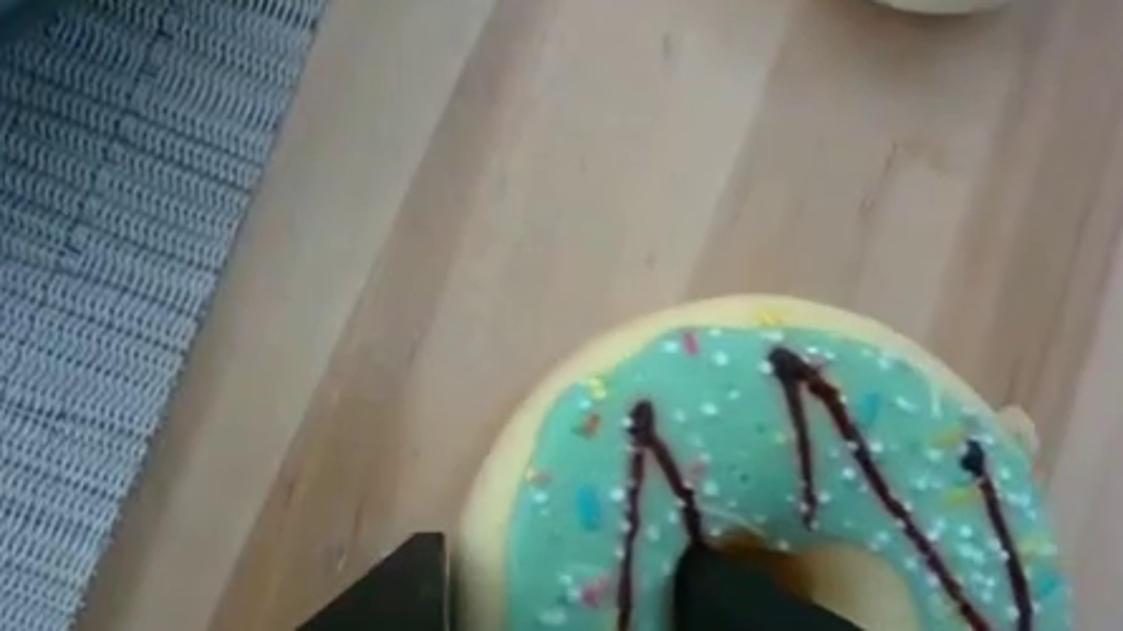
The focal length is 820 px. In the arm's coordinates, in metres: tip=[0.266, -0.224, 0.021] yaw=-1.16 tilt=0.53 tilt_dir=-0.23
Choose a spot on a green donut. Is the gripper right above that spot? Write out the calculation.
Green donut: at (793, 526)
Going straight down, the gripper lands at: (572, 574)
Error right in the picture ≈ 0.017 m
Error up in the picture ≈ 0.007 m
Picture right, in the arm's axes = (cos(yaw), sin(yaw)) = (cos(-1.16), sin(-1.16)) = (0.399, -0.917)
Picture up, in the arm's axes = (-sin(yaw), cos(yaw)) = (0.917, 0.399)
Move = error right * picture right + error up * picture up = 0.017 * (0.399, -0.917) + 0.007 * (0.917, 0.399) = (0.013, -0.013) m
Target = tip + move = (0.266, -0.224) + (0.013, -0.013) = (0.279, -0.237) m
Distance to move = sqrt(0.013^2 + (-0.013)^2) = 0.018 m
Lined up (within 0.02 m)? 0.018 < 0.02, so yes
